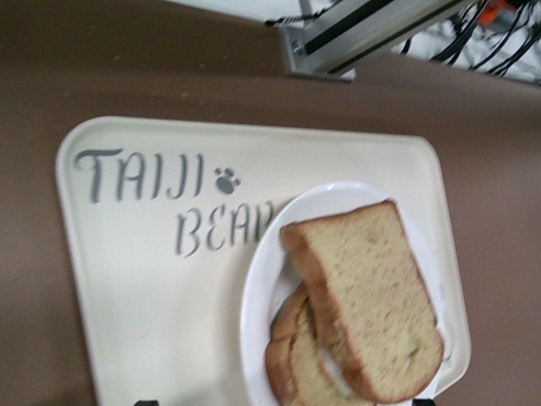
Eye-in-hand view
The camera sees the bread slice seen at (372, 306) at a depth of 0.30m.
